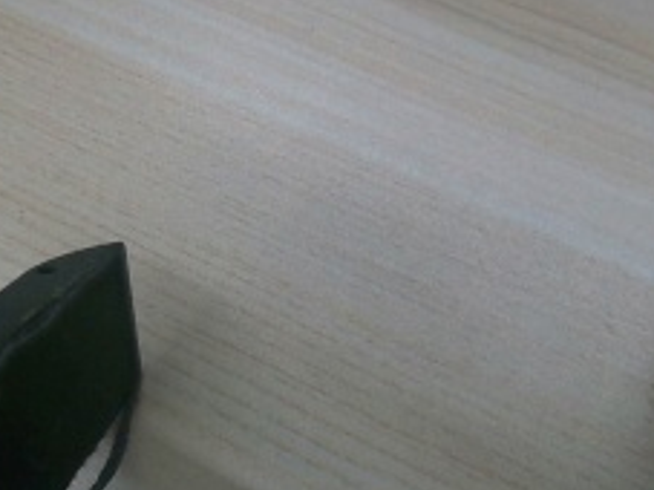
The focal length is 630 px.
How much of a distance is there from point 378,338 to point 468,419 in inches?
0.73

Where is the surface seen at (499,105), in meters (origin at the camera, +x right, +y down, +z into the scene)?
(0.034, -0.027, 0.118)

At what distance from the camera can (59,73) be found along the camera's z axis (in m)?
0.130

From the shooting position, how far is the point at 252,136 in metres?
0.120

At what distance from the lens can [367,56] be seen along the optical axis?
12.6 centimetres

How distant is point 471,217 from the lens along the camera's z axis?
10.9cm

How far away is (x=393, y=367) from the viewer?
0.325ft

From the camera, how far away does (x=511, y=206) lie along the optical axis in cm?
10.9

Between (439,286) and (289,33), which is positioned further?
(289,33)

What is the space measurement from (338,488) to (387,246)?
0.039 metres

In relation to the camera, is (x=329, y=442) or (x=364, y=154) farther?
(x=364, y=154)

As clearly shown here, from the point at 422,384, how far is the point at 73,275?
53 millimetres

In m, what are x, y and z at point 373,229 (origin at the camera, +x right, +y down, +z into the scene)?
(0.008, -0.003, 0.109)

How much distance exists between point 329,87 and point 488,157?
3.4cm

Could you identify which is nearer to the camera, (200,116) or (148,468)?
(148,468)

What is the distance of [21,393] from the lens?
0.064m

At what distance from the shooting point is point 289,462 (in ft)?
0.310

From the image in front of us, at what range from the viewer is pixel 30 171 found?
0.120 meters

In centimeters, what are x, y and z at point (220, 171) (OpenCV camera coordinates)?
(-1.9, -1.4, 11.7)

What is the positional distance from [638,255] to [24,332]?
0.092 m

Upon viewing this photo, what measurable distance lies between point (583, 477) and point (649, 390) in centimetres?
1.7
